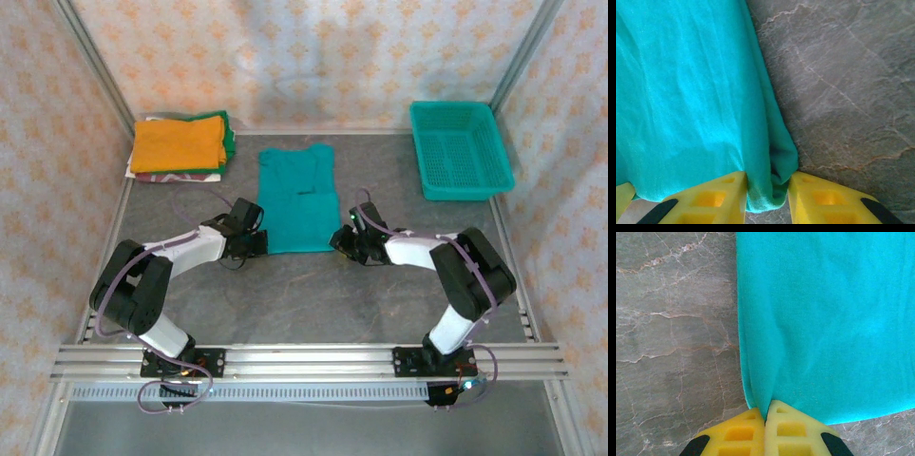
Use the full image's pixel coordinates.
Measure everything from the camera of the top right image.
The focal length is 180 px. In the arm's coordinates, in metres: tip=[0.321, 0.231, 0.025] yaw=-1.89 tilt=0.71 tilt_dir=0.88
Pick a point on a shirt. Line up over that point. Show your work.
Shirt: at (686, 93)
Spot straight below the gripper: (768, 179)
Offset right in the image: about -0.065 m
Offset up in the image: about 0.040 m
Image right, in the arm's axes = (cos(yaw), sin(yaw)) = (cos(-1.89), sin(-1.89)) = (-0.314, -0.949)
Image up, in the arm's axes = (-sin(yaw), cos(yaw)) = (0.949, -0.314)
Move = offset right * image right + offset up * image up = -0.065 * (-0.314, -0.949) + 0.040 * (0.949, -0.314) = (0.058, 0.049) m
New position = tip + move = (0.321, 0.231) + (0.058, 0.049) = (0.379, 0.280) m
Length of the move = sqrt(0.058^2 + 0.049^2) = 0.076 m
Lined up before moving (within 0.02 m)? 0.076 >= 0.02, so no
